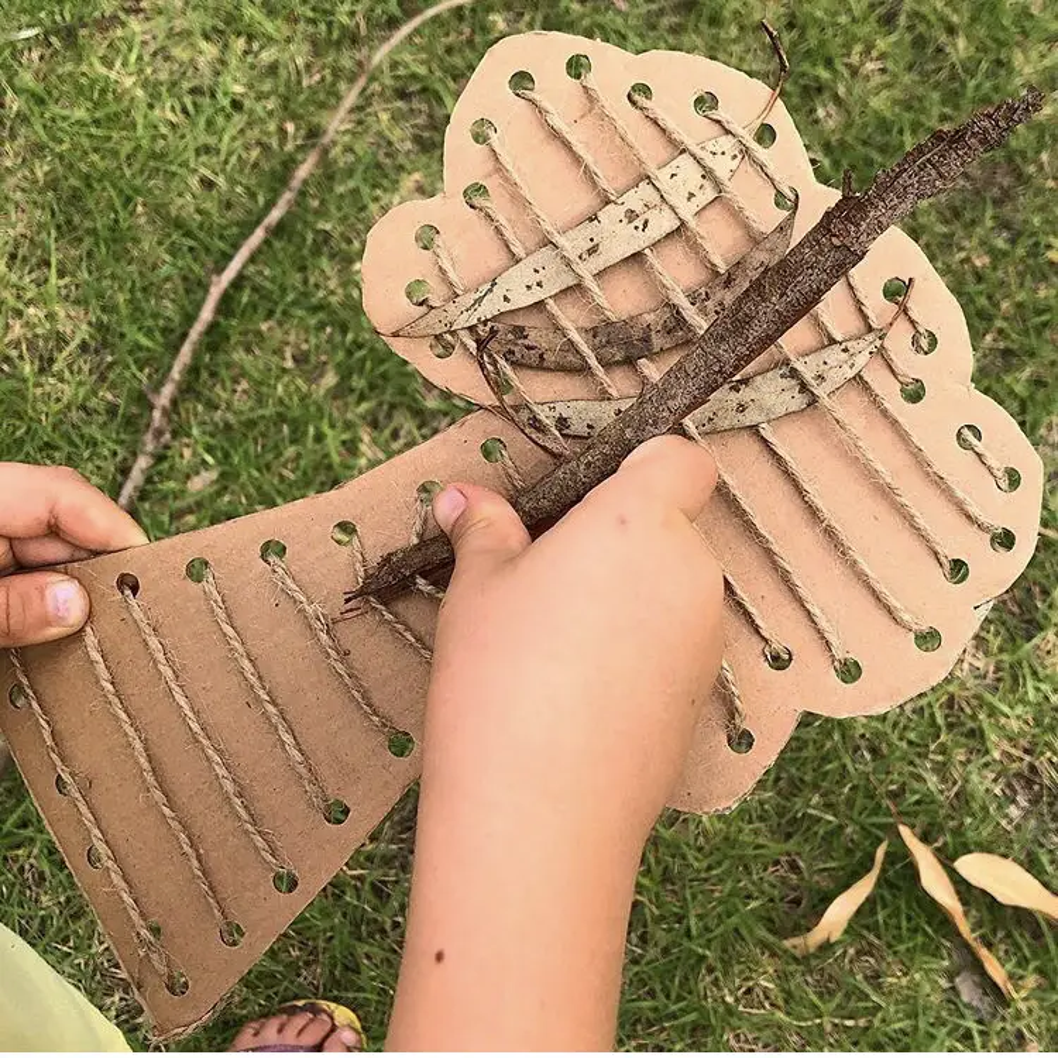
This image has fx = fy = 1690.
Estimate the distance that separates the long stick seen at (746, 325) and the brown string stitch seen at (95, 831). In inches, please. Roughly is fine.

~8 in

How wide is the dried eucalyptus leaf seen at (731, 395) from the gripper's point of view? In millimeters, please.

~12 mm

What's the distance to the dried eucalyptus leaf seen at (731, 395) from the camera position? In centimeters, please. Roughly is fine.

~43 cm

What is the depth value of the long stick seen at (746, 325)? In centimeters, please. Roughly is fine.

~39 cm

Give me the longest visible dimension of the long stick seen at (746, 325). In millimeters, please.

~195 mm

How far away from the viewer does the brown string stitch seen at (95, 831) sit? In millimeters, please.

~435 mm

